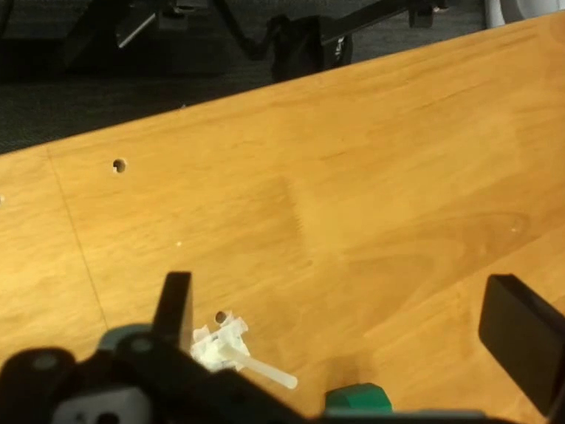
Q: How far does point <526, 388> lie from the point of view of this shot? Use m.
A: 0.143
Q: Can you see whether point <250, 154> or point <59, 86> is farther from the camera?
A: point <59, 86>
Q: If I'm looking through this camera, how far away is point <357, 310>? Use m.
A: 0.460
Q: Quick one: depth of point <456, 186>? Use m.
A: 0.519
